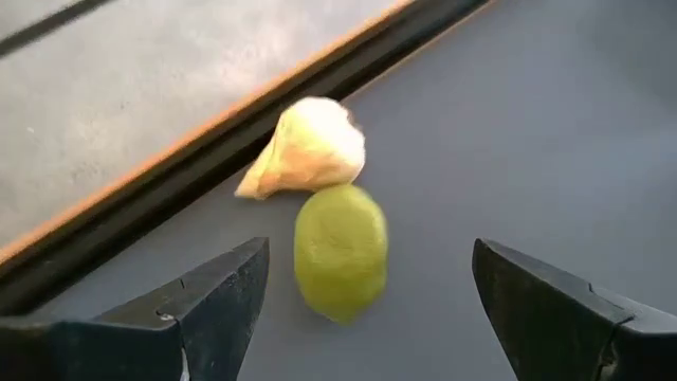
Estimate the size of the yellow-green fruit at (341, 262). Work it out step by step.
Actual size ≈ 5.8 cm
Opposite edges: (341, 185), (341, 323)
Apparent size = 323 - 185 = 138 px
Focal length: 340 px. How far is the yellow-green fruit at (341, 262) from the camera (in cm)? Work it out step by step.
Distance = focal length × actual size / apparent size = 340 × 5.8 / 138 = 14.3 cm
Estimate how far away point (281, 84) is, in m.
0.178
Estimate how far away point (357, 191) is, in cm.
14.6
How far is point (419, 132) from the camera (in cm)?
19.1
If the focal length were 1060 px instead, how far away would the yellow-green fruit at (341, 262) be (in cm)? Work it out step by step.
Distance = focal length × actual size / apparent size = 1060 × 5.8 / 138 = 44.6 cm
